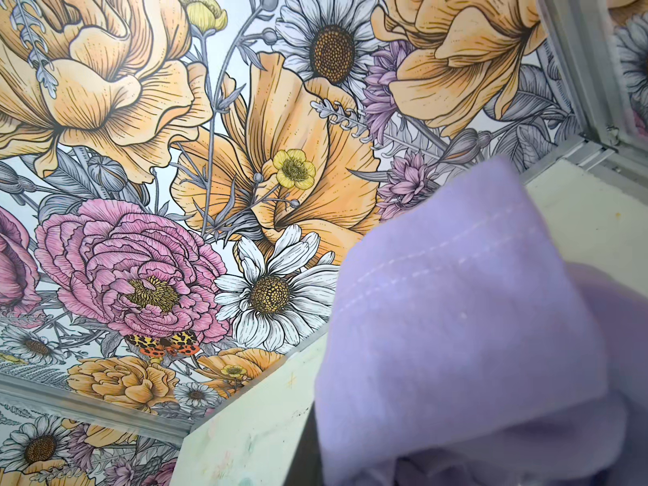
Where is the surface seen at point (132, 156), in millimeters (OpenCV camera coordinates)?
(-268, -113, 406)

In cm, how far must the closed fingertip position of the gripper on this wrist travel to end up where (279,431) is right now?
50.3

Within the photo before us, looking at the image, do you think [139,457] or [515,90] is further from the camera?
[139,457]

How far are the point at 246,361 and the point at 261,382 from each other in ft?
0.217

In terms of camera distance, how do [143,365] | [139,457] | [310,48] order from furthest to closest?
1. [139,457]
2. [143,365]
3. [310,48]

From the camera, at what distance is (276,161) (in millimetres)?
407

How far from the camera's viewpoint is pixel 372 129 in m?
0.381

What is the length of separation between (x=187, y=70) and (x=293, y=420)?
0.530 meters

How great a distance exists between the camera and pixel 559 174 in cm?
34.9

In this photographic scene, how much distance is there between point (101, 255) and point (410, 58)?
1.867ft

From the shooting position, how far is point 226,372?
70.8 centimetres

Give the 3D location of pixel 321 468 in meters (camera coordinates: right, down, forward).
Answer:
(0.000, 0.049, 0.061)

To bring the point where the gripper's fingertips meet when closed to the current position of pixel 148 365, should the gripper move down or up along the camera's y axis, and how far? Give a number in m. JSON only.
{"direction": "down", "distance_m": 0.227}

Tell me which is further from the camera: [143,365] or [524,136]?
[143,365]

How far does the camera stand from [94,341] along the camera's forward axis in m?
0.632

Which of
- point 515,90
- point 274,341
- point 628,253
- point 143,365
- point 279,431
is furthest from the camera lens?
point 143,365

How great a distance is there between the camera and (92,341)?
632 millimetres

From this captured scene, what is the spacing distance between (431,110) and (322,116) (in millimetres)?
146

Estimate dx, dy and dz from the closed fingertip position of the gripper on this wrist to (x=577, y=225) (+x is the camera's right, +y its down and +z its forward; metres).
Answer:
(0.288, -0.074, 0.206)

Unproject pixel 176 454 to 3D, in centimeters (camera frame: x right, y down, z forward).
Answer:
(-44.9, 60.5, 83.0)

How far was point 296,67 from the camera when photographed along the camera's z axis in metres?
0.343

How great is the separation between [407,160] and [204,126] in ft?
0.939

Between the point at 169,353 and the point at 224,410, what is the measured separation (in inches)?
8.17

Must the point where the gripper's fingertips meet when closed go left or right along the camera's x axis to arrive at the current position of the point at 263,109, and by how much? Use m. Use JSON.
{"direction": "left", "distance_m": 0.082}

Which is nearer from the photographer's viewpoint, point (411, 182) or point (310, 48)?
point (310, 48)

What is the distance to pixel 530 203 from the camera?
0.067 metres

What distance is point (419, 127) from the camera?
1.246ft
